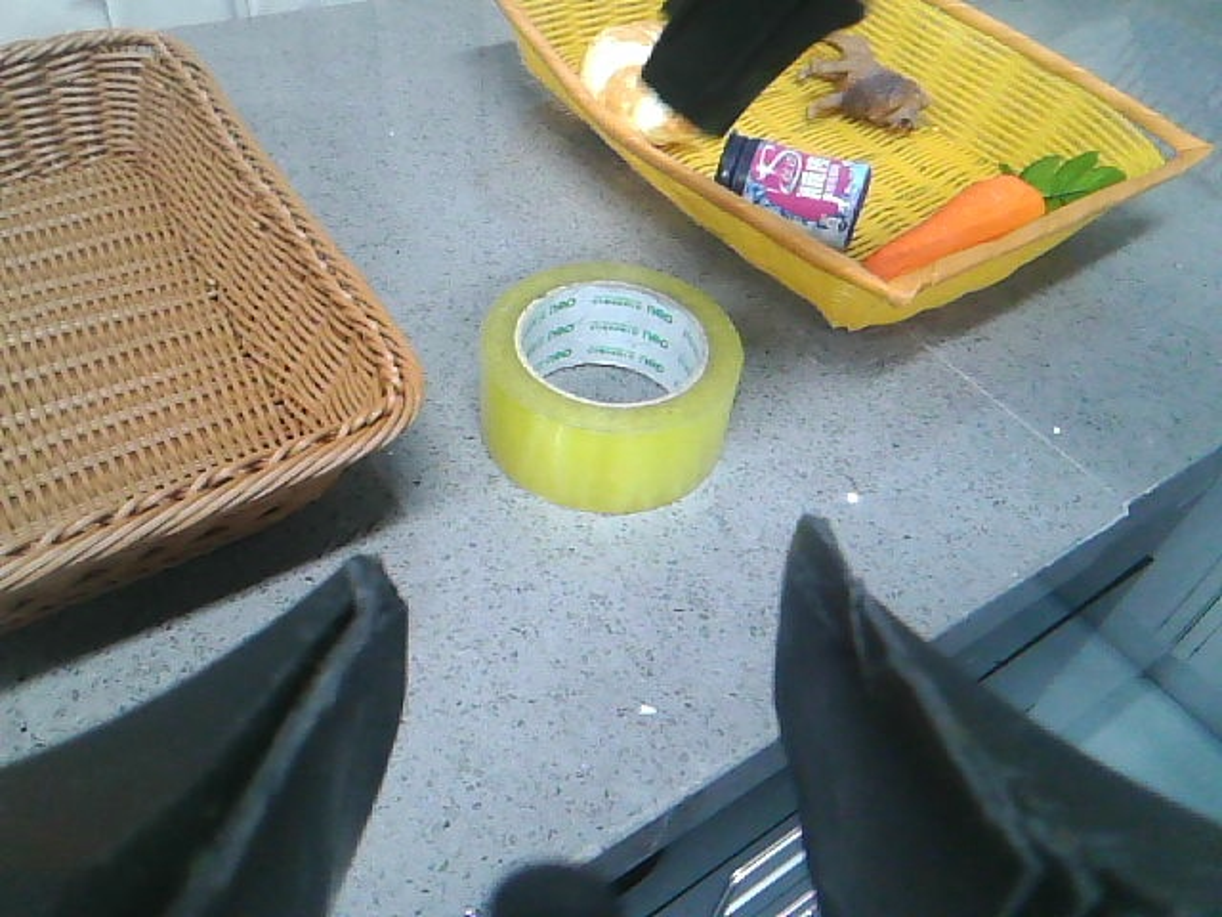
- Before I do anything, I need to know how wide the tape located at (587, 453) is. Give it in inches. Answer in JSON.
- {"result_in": 4.0}
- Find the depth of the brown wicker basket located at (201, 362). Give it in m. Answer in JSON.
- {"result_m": 0.408}
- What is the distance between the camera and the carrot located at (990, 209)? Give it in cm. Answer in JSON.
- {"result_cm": 49.8}
